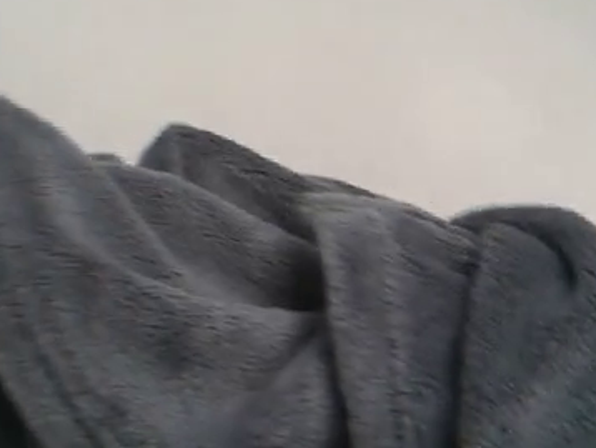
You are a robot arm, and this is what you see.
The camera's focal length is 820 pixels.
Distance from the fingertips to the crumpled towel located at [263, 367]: 4.7 in.
